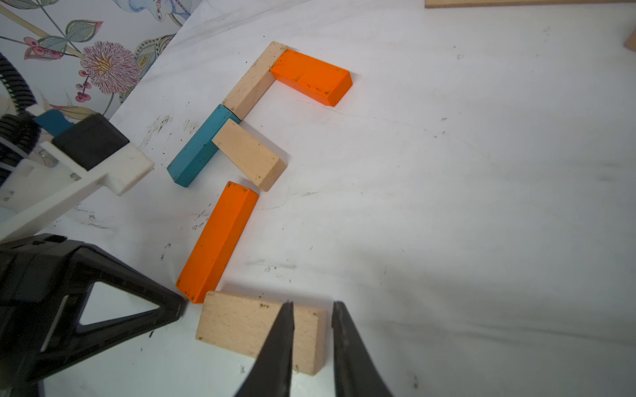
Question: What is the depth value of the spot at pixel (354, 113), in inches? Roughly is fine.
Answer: 7 in

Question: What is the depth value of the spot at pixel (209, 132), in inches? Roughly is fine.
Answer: 9 in

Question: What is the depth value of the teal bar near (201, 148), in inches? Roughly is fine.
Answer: 9 in

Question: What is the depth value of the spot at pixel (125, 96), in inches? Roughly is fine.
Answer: 18 in

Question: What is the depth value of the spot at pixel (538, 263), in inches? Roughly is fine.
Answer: 4 in

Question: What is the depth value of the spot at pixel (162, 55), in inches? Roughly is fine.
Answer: 16 in

